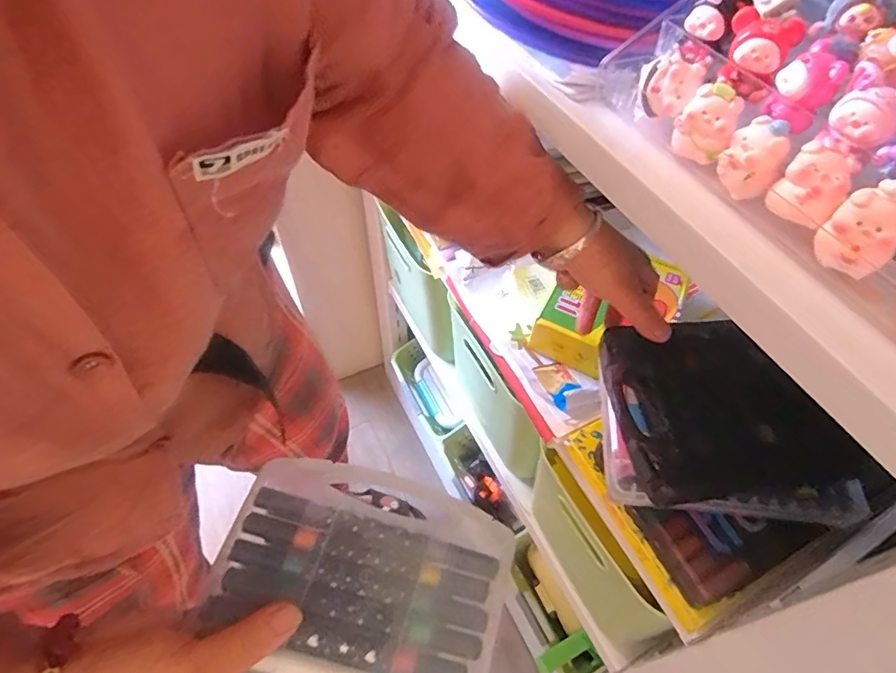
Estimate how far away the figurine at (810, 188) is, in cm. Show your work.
Opposite edges: (849, 143), (789, 221)
Actual span ≈ 4.6 cm
Apparent span = √((849 − 789)² + (221 − 143)²) = 98 px
Focal length ≈ 520 px
Depth = focal length × actual span / apparent span = 520 × 4.6 / 98 = 24.4 cm
